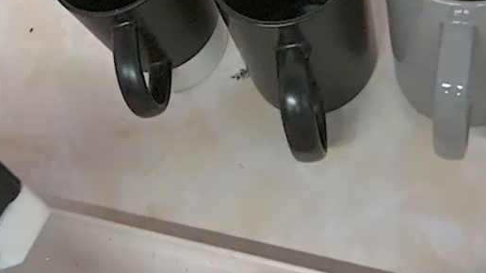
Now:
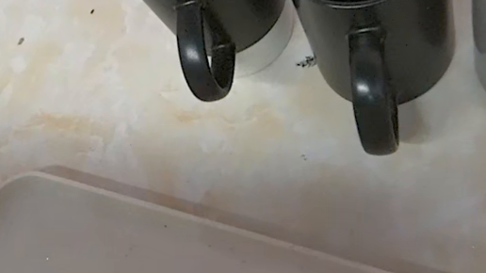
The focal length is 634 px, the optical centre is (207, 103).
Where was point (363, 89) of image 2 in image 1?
[290, 102]
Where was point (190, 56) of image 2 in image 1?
[127, 74]
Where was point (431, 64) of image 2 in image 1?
[355, 73]
